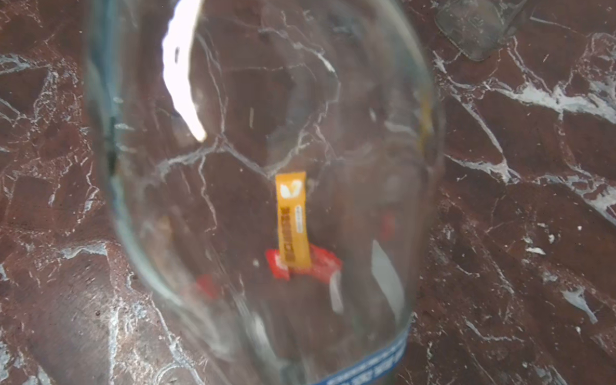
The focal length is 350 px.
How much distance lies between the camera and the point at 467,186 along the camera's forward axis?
0.25 m

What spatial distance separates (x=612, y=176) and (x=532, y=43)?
111 millimetres

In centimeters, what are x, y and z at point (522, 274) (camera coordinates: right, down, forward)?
(14.2, 5.2, 23.5)

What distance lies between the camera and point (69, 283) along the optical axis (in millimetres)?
222

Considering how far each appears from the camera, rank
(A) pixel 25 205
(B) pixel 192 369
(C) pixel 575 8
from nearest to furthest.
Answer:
1. (B) pixel 192 369
2. (A) pixel 25 205
3. (C) pixel 575 8

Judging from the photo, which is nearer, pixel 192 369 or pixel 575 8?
pixel 192 369

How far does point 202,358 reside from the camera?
0.21 meters

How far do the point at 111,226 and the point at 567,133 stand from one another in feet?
1.09

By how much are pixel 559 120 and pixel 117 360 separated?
0.35m

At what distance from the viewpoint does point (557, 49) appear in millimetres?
293

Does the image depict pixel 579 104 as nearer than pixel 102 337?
No

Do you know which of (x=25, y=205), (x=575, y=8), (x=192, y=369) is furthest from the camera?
(x=575, y=8)

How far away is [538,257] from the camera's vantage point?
0.785 ft

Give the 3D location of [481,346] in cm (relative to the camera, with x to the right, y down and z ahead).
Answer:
(11.0, 9.2, 22.0)

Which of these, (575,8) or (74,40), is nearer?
(74,40)

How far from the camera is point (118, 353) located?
0.687 feet

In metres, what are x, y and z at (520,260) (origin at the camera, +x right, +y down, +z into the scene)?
(0.142, 0.044, 0.238)

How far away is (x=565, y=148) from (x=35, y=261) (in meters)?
0.38

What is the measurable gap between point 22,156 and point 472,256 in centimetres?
32.5

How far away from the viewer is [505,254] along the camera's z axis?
239 millimetres

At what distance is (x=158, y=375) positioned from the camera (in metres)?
0.21

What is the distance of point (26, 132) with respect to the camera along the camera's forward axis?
25.4 centimetres

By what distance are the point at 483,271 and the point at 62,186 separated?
0.30m
